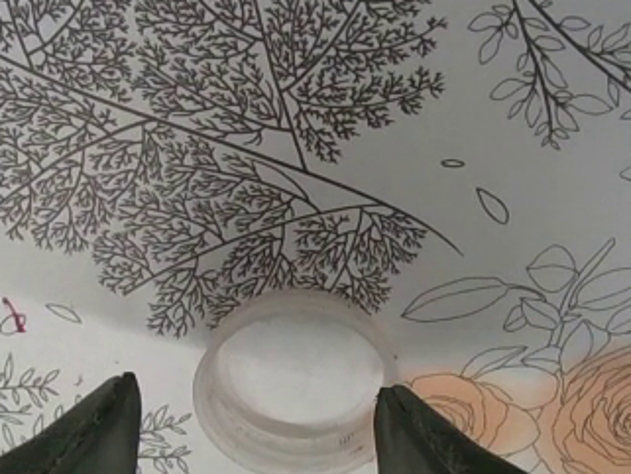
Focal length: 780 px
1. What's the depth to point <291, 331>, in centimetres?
16 centimetres
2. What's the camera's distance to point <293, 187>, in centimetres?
14 centimetres
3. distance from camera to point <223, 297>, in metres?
0.16 metres
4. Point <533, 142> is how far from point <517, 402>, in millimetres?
56 millimetres
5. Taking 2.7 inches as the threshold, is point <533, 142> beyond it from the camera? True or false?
True
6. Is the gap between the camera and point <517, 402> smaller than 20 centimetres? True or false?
True
